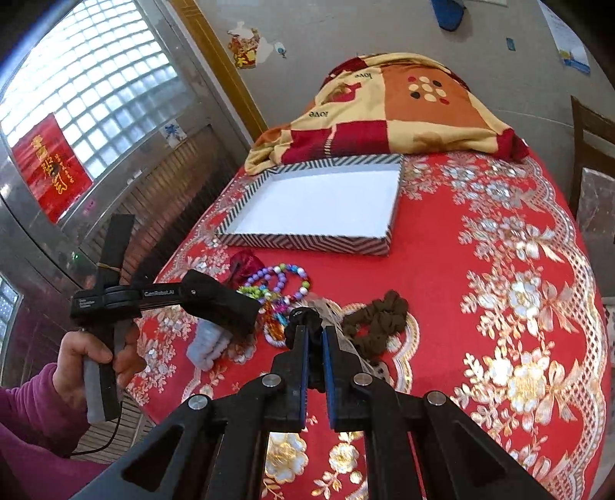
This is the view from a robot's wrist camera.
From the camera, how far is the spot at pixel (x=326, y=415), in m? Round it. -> Maybe 0.21 meters.
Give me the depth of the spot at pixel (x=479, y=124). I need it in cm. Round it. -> Maybe 35 centimeters.
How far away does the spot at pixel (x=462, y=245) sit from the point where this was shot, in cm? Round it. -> 27 centimeters from the camera.
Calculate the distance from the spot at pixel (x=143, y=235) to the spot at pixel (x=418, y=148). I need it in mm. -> Roughly 748 millimeters in a straight line.
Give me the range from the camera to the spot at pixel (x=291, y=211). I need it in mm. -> Looks like 450 millimeters.
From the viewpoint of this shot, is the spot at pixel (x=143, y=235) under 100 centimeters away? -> yes
